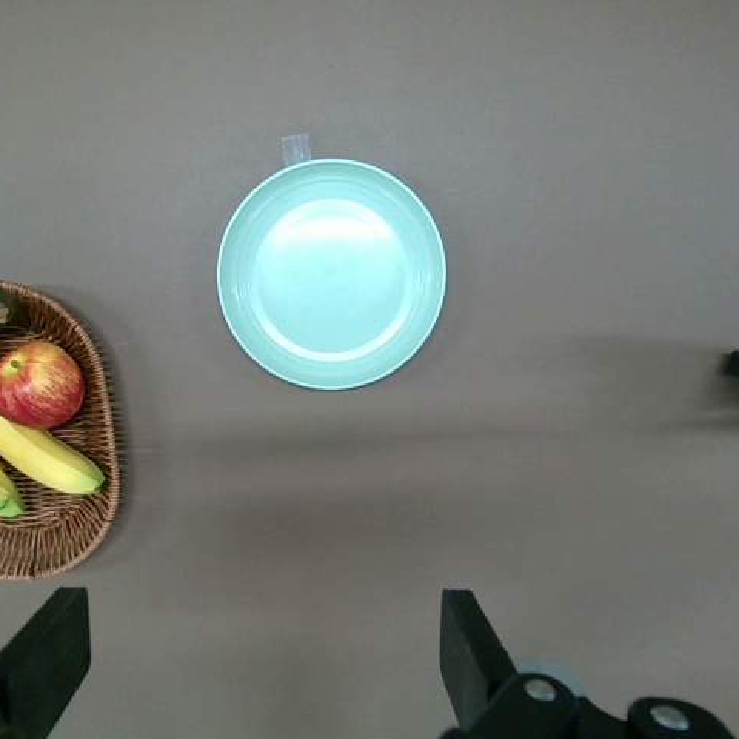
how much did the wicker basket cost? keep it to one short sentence i can't tell what the basket cost from a photo.
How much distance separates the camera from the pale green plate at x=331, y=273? 53.5 centimeters.
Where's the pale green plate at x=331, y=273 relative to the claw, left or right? Right.
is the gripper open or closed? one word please open
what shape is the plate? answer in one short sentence the plate is round.
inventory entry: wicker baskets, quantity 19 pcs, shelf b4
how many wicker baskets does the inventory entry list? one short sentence the entry lists 19 pcs of wicker baskets.
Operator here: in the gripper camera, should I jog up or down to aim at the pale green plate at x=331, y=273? Up.
